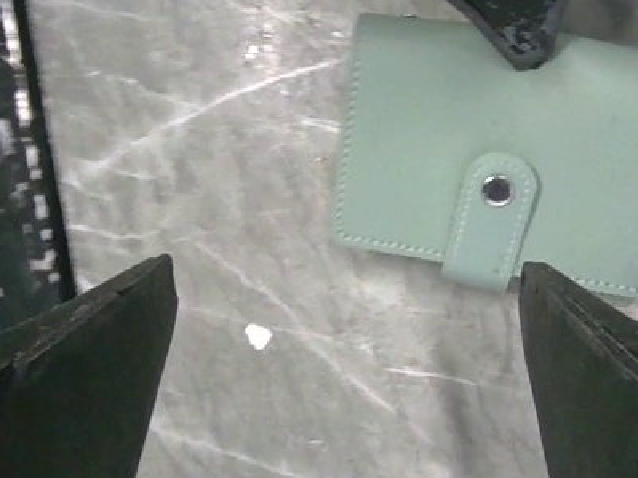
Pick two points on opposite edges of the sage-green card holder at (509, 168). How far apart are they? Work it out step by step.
True size ≈ 6.8 cm
Edges: (499, 289), (526, 72)
Size in the image = sqrt((526 - 499)^2 + (289 - 72)^2) = 219 px
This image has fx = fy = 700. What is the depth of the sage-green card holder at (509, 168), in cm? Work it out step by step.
Distance from the camera = focal length * true size / size in the image = 700 * 6.8 / 219 = 21.7 cm
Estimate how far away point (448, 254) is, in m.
0.22
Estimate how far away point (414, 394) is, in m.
0.24
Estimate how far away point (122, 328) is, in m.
0.12
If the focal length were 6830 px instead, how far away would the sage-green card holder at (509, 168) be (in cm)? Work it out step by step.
Distance from the camera = focal length * true size / size in the image = 6830 * 6.8 / 219 = 212.1 cm
